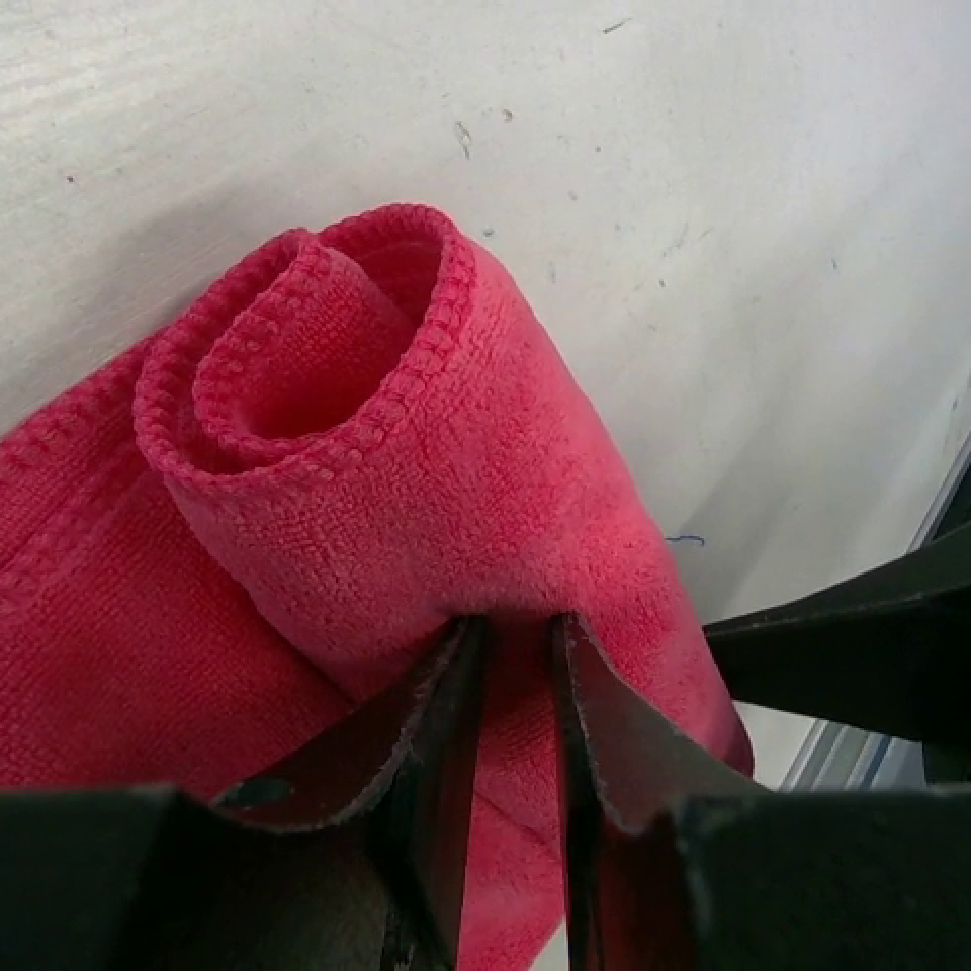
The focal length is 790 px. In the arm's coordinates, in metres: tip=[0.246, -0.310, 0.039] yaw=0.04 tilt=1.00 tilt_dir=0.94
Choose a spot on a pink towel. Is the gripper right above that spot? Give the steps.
Pink towel: at (357, 454)
Where the gripper would land: (412, 590)
Gap right in the image ≈ -0.042 m
Gap up in the image ≈ 0.034 m
Image right, in the arm's axes = (cos(yaw), sin(yaw)) = (cos(0.04), sin(0.04)) = (0.999, 0.040)
Image up, in the arm's axes = (-sin(yaw), cos(yaw)) = (-0.040, 0.999)
Move = gap right × image right + gap up × image up = -0.042 × (0.999, 0.040) + 0.034 × (-0.040, 0.999) = (-0.043, 0.032) m
New position = tip + move = (0.246, -0.310) + (-0.043, 0.032) = (0.203, -0.278) m
Length of the move = √((-0.043)² + 0.032²) = 0.054 m
Lined up (within 0.02 m)? 0.054 ≥ 0.02, so no
